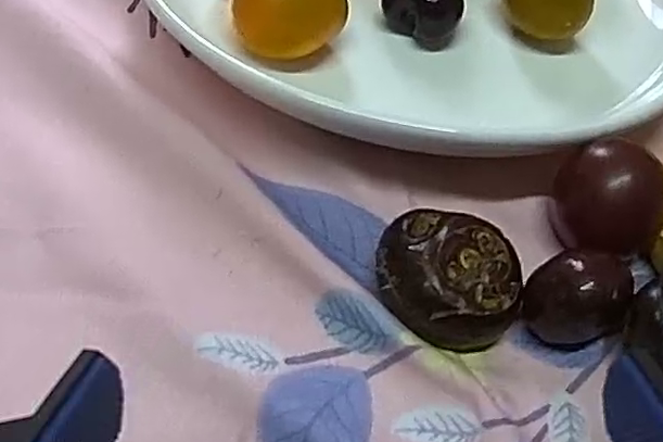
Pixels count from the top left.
The brown wrinkled fruit @ (448, 279) would end up on which side, left or right, if the picture were turned through 180°? left
If someone blew on the brown wrinkled fruit @ (448, 279) from the side facing the middle of the photo, which way would it drift in the image, left or right? right
